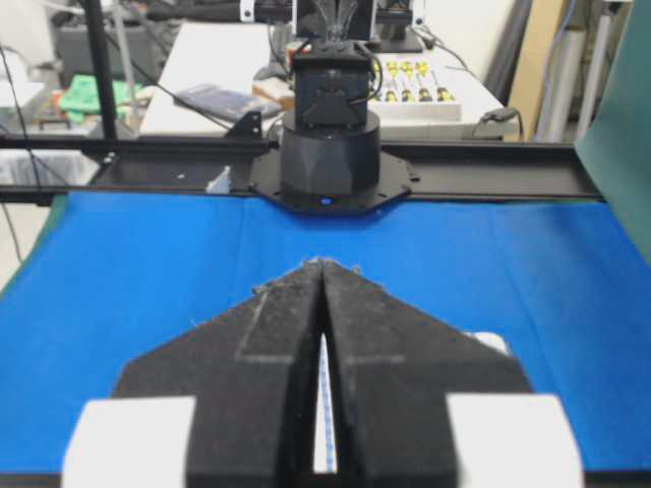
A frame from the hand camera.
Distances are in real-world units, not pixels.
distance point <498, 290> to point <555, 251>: 11.0 cm
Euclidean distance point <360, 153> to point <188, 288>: 26.4 cm
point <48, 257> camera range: 70.7 cm
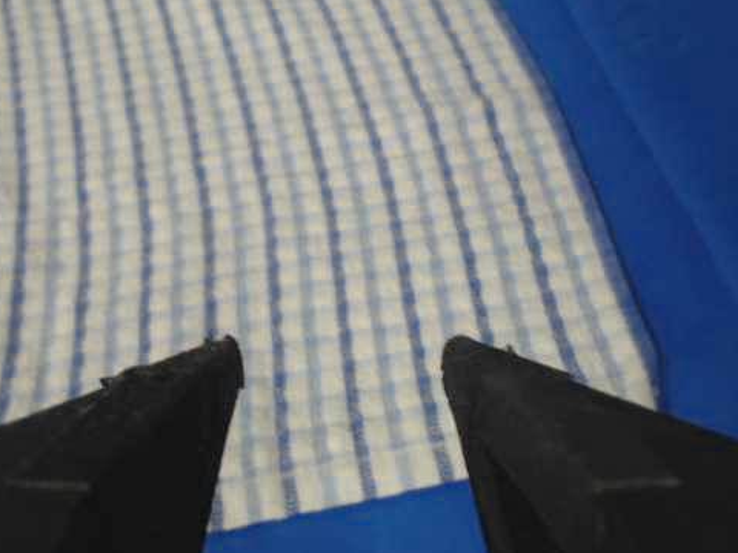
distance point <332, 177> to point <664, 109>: 15.0 cm
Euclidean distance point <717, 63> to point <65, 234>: 30.4 cm
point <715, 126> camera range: 44.1 cm
